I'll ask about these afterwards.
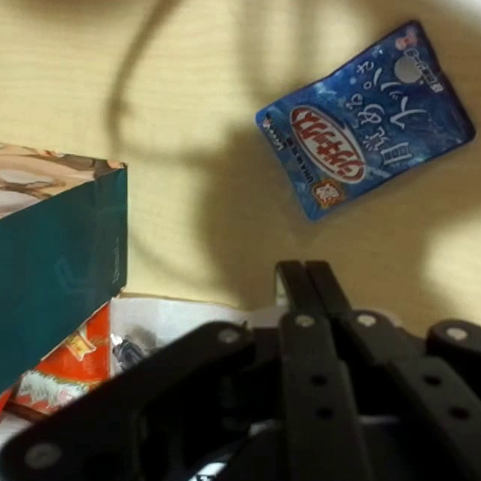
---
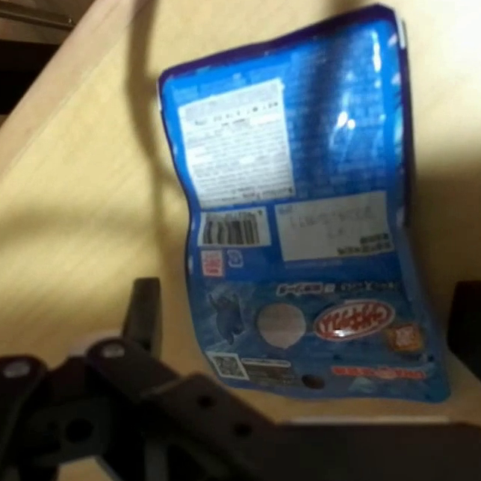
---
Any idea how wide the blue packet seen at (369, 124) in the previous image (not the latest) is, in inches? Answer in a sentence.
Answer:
The real-world width of the blue packet seen at (369, 124) in the previous image (not the latest) is close to 3.3 inches.
